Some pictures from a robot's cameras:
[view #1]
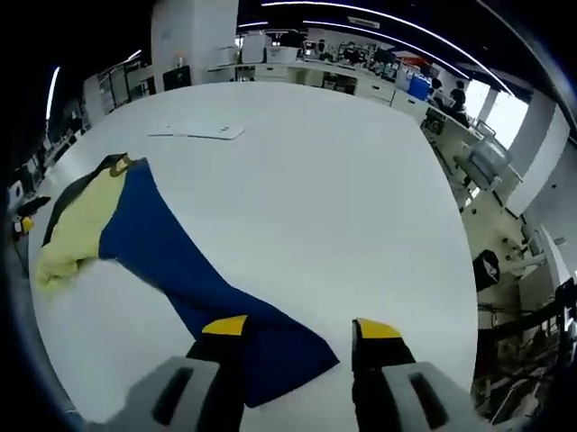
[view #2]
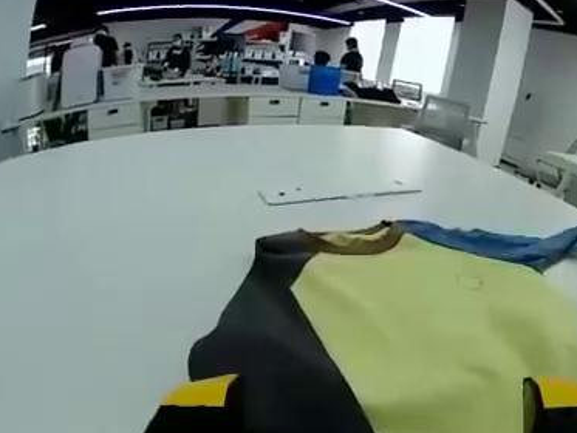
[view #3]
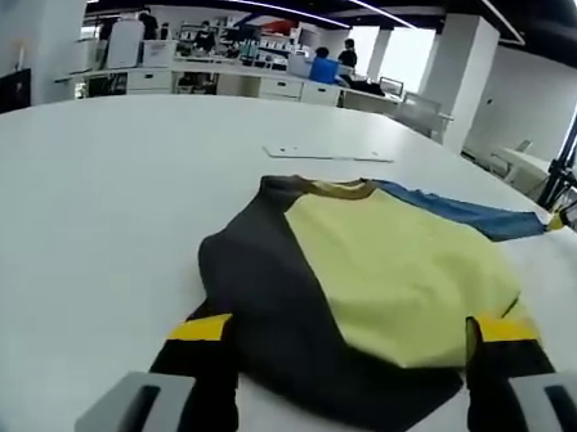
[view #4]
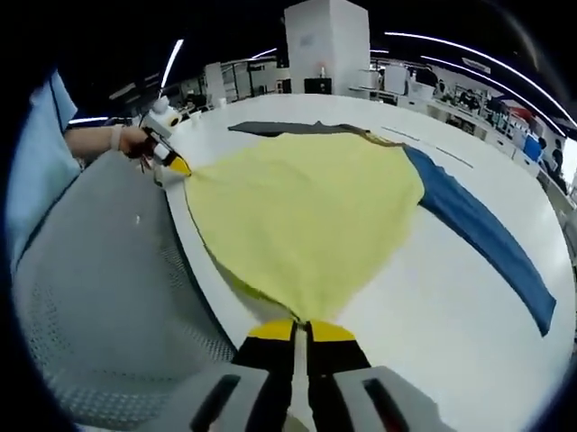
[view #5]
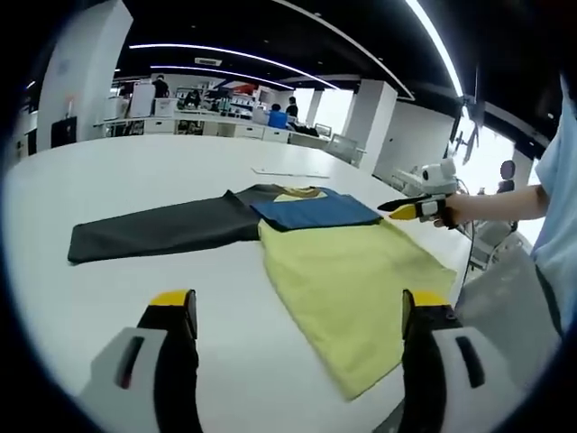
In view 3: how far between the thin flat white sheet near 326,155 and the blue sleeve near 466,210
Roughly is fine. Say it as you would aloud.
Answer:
two hundred eighty-nine millimetres
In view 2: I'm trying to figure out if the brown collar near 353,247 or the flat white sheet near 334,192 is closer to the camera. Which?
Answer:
the brown collar
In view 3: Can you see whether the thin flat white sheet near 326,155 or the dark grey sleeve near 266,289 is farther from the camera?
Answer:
the thin flat white sheet
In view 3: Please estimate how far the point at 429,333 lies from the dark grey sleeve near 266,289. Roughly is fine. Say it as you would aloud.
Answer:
one hundred thirty-two millimetres
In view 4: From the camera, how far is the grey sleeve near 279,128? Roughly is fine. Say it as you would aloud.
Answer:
four hundred sixty-one millimetres
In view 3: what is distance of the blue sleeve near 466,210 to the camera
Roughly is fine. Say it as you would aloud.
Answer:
four hundred nine millimetres
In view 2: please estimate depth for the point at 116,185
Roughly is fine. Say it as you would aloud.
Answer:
five hundred thirty-one millimetres
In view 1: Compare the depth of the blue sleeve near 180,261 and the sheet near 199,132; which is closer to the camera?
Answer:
the blue sleeve
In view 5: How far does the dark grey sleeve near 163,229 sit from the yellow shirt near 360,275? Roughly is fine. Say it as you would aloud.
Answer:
two hundred ninety-seven millimetres
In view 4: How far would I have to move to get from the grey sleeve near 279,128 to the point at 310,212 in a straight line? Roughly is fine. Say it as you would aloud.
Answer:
three hundred sixty-one millimetres
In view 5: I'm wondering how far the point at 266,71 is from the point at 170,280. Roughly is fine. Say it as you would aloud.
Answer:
seven thousand one hundred forty-four millimetres
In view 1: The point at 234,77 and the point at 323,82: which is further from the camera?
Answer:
the point at 323,82
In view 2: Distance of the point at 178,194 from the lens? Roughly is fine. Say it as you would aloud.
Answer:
four hundred ninety-five millimetres
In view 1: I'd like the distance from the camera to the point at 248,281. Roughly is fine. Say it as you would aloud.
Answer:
one hundred sixty-four millimetres
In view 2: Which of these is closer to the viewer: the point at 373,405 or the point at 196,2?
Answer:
the point at 373,405
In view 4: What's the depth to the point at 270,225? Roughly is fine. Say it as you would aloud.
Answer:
two hundred five millimetres
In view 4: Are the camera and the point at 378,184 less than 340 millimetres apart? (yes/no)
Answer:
yes
